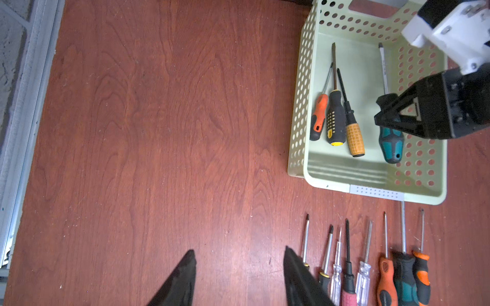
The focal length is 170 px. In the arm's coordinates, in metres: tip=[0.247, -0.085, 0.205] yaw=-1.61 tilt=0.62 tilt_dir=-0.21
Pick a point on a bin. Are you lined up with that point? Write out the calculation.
Bin: pixel (424, 197)
Going straight down, the gripper lands at: (228, 204)
Gap right in the image ≈ 0.266 m
Gap up in the image ≈ 0.015 m
Image right, in the arm's axes = (cos(yaw), sin(yaw)) = (cos(-1.61), sin(-1.61)) = (-0.039, -0.999)
Image up, in the arm's axes = (-sin(yaw), cos(yaw)) = (0.999, -0.039)
Move = gap right × image right + gap up × image up = 0.266 × (-0.039, -0.999) + 0.015 × (0.999, -0.039) = (0.005, -0.266) m
New position = tip + move = (0.247, -0.085) + (0.005, -0.266) = (0.252, -0.351) m
Length of the move = √(0.005² + (-0.266)²) = 0.266 m
Lined up (within 0.02 m)? 0.266 ≥ 0.02, so no
